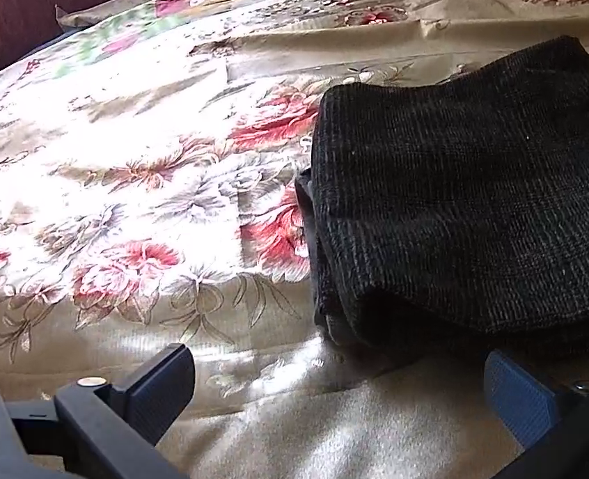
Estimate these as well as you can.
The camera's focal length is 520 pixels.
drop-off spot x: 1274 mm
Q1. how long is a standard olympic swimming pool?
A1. an olympic pool is 50 meters long.

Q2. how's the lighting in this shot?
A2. bright, with some washed-out glare on the left

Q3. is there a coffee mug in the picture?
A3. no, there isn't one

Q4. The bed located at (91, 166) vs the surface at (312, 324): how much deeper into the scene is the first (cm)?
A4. 23.2 cm

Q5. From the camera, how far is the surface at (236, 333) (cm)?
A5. 26.5 cm

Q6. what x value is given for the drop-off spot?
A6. the drop-off spot's x is 1274 mm.

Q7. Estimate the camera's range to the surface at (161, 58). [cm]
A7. 70.5 cm

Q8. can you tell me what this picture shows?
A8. a folded dark ribbed cloth lies on a shiny floral fabric, with the gripper's two fingers showing at the bottom edge.

